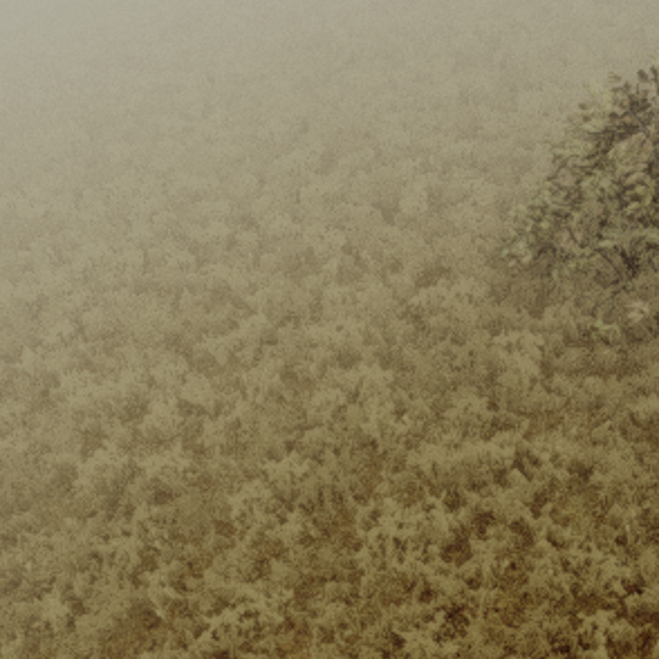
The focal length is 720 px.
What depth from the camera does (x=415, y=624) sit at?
699cm

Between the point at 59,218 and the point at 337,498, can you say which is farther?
the point at 59,218

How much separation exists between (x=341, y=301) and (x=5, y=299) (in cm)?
511

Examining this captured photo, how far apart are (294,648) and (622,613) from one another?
3178 millimetres

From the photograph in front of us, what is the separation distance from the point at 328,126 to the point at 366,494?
811cm

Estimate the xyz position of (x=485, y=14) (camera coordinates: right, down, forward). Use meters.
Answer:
(3.84, -7.68, 17.18)

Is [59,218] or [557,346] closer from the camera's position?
[557,346]

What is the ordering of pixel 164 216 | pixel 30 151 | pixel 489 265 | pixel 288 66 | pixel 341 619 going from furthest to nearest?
pixel 288 66 → pixel 30 151 → pixel 164 216 → pixel 489 265 → pixel 341 619

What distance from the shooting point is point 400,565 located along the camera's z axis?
7085mm

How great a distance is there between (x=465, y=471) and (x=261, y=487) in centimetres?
231

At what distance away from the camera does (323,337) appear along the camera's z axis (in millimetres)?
9699

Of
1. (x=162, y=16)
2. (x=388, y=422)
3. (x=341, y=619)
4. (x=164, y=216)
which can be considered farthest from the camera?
(x=162, y=16)

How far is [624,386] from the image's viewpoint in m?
8.05

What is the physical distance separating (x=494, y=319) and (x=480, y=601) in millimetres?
4015

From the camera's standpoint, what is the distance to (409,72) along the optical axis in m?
16.0

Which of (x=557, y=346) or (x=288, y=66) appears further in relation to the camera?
(x=288, y=66)

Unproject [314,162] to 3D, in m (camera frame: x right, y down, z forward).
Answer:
(-0.23, -3.10, 13.28)

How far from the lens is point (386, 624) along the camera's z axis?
6740mm

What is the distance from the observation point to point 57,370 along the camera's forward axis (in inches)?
405

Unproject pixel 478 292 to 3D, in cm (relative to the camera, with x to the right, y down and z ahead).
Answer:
(208, -51, 977)

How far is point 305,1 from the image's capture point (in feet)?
66.6

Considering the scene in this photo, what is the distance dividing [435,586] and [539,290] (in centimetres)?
499

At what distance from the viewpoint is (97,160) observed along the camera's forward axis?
1547cm
